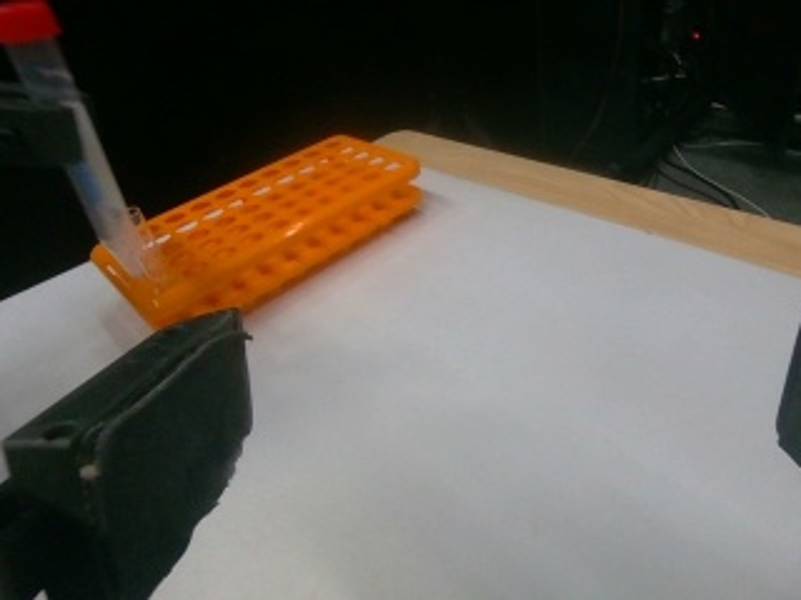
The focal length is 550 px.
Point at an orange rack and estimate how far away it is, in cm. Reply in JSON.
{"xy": [271, 213], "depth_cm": 41.9}
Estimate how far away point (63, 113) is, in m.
0.21
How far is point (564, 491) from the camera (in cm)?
25.7
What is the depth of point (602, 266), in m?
0.39
